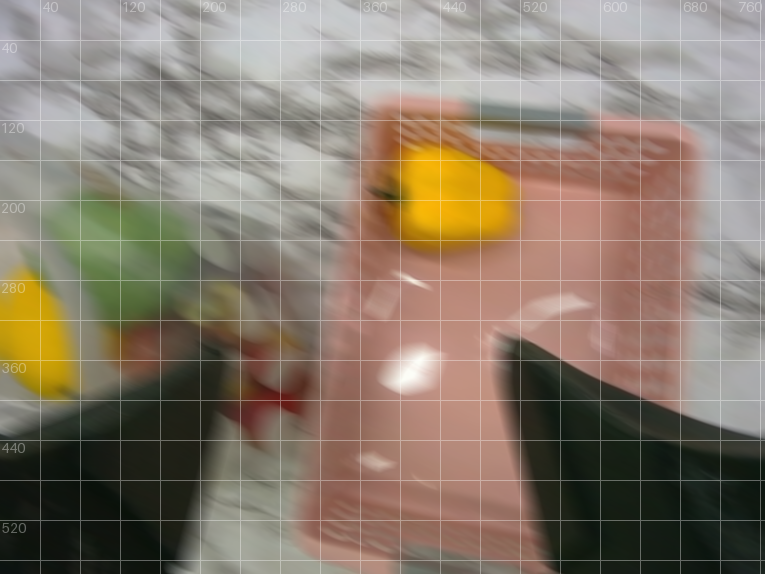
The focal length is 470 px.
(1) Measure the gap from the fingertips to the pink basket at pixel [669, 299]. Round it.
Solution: approx. 9 in
